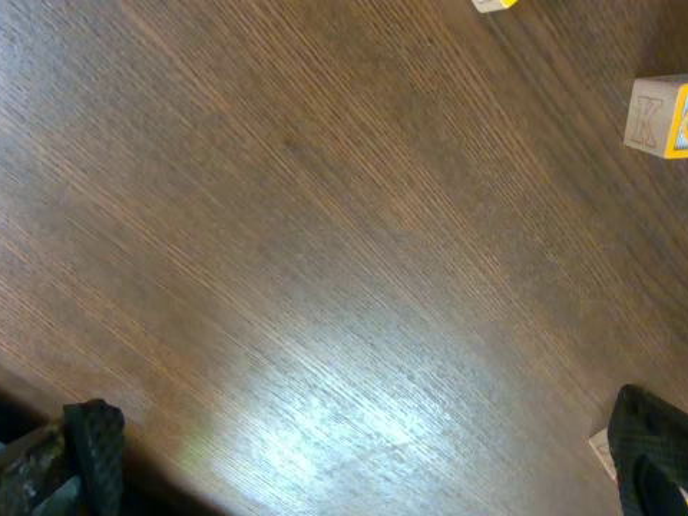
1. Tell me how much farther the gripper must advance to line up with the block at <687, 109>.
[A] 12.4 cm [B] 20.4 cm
[A]
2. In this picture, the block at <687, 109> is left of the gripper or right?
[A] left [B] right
[B]
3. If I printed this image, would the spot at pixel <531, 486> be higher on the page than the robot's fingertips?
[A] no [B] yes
[A]
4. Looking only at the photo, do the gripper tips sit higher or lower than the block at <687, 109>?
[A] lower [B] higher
[A]
